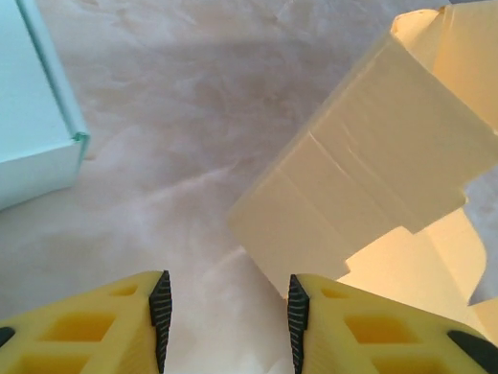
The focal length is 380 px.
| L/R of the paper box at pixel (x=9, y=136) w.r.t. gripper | left |
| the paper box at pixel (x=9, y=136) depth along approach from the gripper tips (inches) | 2 |
